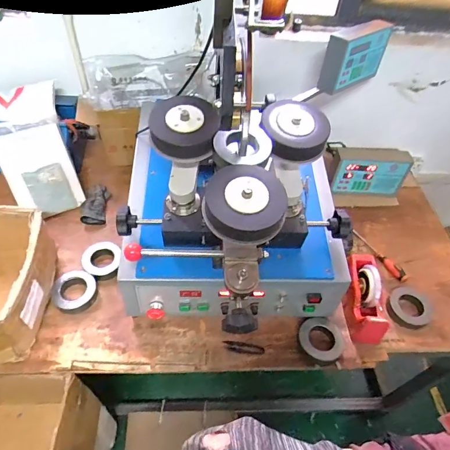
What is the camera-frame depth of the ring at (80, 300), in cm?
89.0
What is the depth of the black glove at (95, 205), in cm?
107.4
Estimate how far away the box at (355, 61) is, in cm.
100.6
